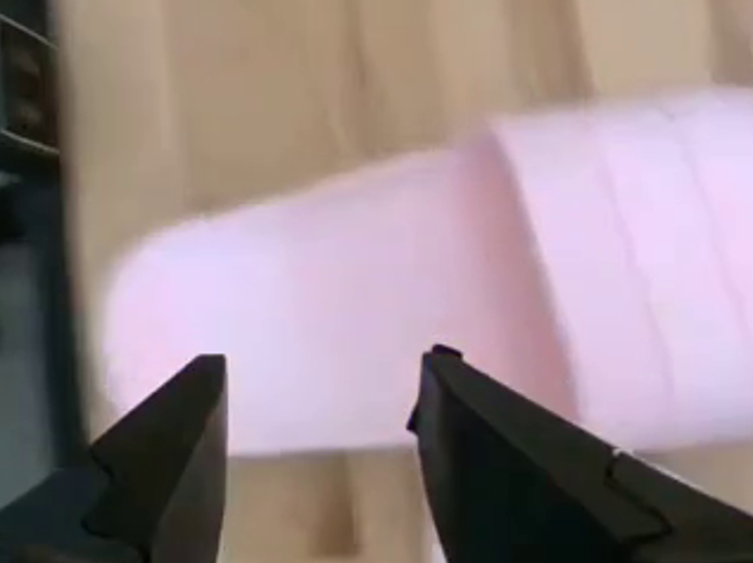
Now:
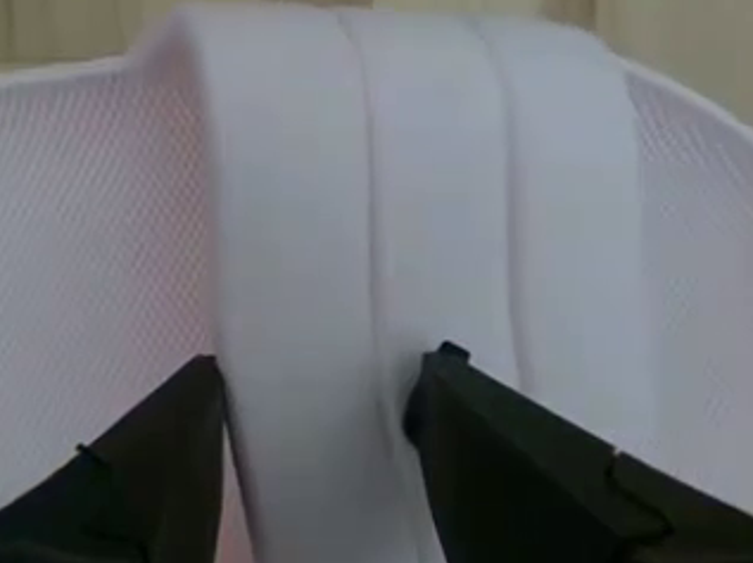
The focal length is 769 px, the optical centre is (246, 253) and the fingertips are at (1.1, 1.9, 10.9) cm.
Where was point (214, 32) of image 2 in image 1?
[512, 133]
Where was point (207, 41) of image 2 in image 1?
[509, 140]
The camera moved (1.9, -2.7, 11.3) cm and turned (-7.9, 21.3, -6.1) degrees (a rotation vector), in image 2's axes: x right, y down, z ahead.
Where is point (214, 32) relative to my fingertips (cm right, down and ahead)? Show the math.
Match in image 1: (512, 133)
Lens distortion: too large to triangulate
Depth by eye ≈ 11.1 cm
Right of the camera = (x - centre x) * depth / focal length = (214 - 246) * 11.1 / 769 = -0.5 cm
Down from the camera = (y - centre y) * depth / focal length = (32 - 253) * 11.1 / 769 = -3.2 cm
From the fingertips = (right, down, depth) - fingertips = (-0.5, -3.2, 11.1) - (1.1, 1.9, 10.9) = (-1.6, -5.1, 0.2) cm
Between the fingers? no
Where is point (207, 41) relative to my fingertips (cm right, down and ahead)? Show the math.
Match in image 1: (509, 140)
Lens distortion: too large to triangulate
Depth by eye ≈ 11.0 cm
Right of the camera = (x - centre x) * depth / focal length = (207 - 246) * 11.0 / 769 = -0.6 cm
Down from the camera = (y - centre y) * depth / focal length = (41 - 253) * 11.0 / 769 = -3.0 cm
From the fingertips = (right, down, depth) - fingertips = (-0.6, -3.0, 11.0) - (1.1, 1.9, 10.9) = (-1.7, -4.9, 0.1) cm
Between the fingers? no
